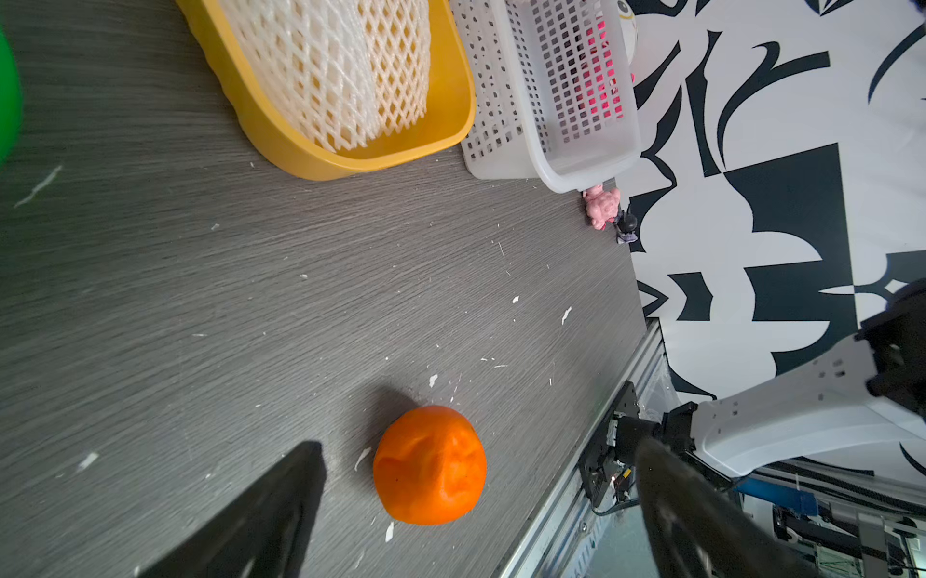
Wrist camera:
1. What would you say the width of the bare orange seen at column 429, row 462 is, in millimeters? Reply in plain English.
It's about 77 mm across.
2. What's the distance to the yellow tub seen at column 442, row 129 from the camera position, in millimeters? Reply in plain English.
I'd say 242 mm.
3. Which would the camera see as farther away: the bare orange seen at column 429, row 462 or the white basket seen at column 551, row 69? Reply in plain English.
Farther: the white basket
